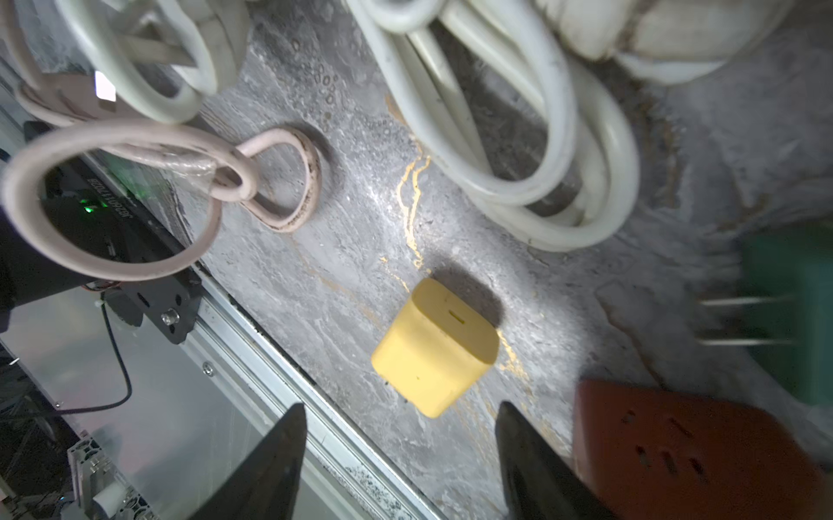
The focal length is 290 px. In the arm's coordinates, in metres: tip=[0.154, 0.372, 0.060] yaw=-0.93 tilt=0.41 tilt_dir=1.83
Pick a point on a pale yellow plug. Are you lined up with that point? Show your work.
Pale yellow plug: pixel (435, 352)
Spot straight below the gripper: (432, 367)
Offset right in the picture ≈ 0.001 m
Offset up in the picture ≈ 0.007 m
Picture right, in the arm's axes = (cos(yaw), sin(yaw)) = (cos(-0.93), sin(-0.93)) = (0.598, -0.802)
Picture up, in the arm's axes = (-sin(yaw), cos(yaw)) = (0.802, 0.598)
Move = offset right × picture right + offset up × picture up = 0.001 × (0.598, -0.802) + 0.007 × (0.802, 0.598) = (0.006, 0.003) m
Goal = tip + move = (0.154, 0.372) + (0.006, 0.003) = (0.160, 0.375) m
Length of the move = √(0.006² + 0.003²) = 0.007 m
Lined up (within 0.02 m)? 0.007 < 0.02, so yes
